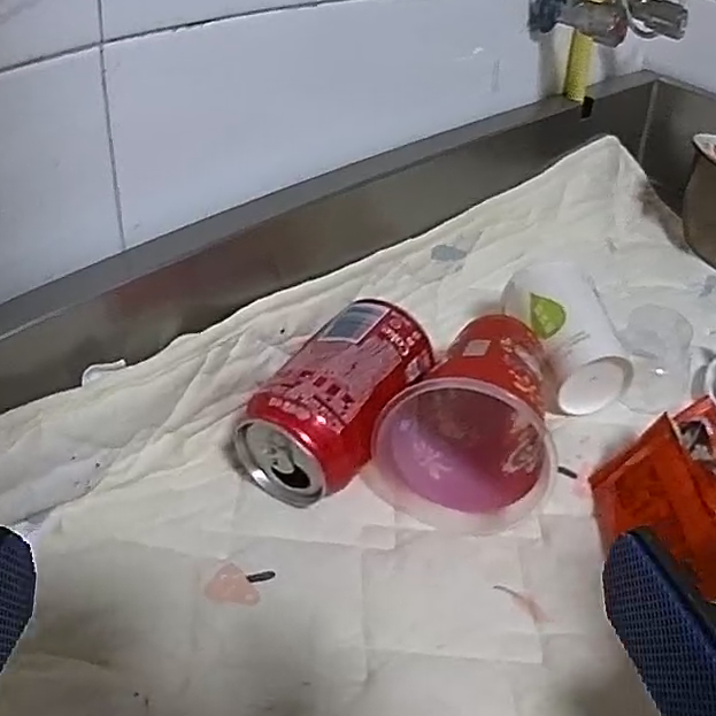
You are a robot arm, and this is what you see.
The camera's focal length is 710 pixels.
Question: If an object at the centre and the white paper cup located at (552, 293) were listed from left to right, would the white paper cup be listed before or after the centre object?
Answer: after

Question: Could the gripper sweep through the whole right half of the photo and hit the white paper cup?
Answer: yes

